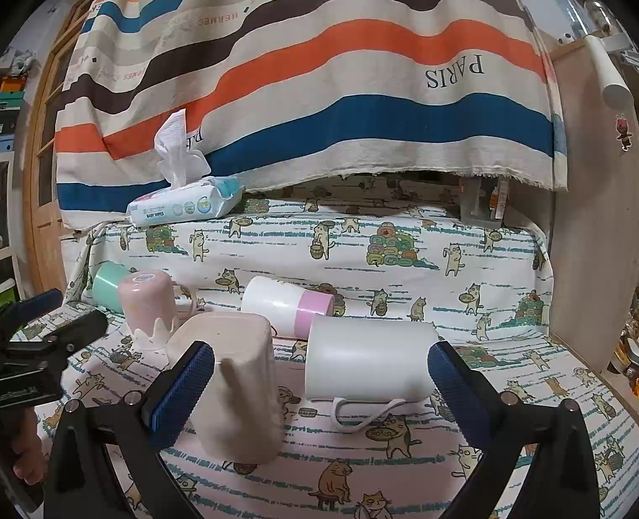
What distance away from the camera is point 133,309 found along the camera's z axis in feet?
0.851

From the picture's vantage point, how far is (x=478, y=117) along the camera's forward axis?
25.7 cm

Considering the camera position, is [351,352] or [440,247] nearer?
[351,352]

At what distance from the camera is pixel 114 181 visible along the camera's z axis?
39.9cm

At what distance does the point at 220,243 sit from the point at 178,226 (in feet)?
0.307

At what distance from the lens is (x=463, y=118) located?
0.288 meters

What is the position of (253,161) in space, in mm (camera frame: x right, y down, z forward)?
(-116, -174, 421)

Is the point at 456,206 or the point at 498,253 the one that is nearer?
the point at 498,253

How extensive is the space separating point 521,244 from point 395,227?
230 mm

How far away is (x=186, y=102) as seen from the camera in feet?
1.270

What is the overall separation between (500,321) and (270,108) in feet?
1.742

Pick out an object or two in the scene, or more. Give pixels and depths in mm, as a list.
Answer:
- cat-print bench [406, 467]: 137 mm
- beige cup [234, 387]: 127 mm
- white mug [368, 356]: 191 mm

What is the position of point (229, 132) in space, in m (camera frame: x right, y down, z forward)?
(-0.163, -0.230, 0.405)

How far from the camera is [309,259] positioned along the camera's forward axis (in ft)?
1.192

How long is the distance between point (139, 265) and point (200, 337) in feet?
1.299

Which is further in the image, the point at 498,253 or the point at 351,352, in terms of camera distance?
the point at 498,253

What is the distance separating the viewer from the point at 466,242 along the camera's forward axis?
34.1 cm

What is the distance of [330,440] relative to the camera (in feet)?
0.562
